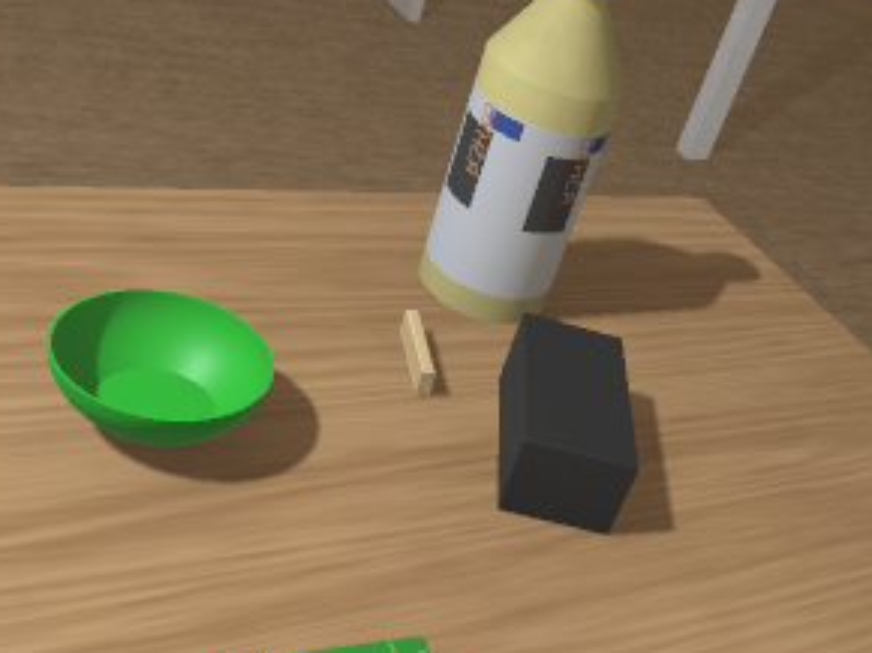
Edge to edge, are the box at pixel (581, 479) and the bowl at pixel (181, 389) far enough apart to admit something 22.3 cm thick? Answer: No.
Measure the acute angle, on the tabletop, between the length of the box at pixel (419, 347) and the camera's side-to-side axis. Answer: About 80°.
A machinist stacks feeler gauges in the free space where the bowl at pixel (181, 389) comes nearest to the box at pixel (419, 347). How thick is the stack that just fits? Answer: About 7.9 cm.
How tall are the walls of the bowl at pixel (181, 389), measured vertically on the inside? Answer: About 2.7 cm.
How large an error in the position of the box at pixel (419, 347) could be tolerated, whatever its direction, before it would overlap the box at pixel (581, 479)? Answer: About 3.4 cm.
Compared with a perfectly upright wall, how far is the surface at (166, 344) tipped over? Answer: About 43°.
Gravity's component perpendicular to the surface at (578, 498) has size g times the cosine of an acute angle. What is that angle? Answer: About 90°.
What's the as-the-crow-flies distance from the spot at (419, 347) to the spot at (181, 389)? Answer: About 11.3 cm.
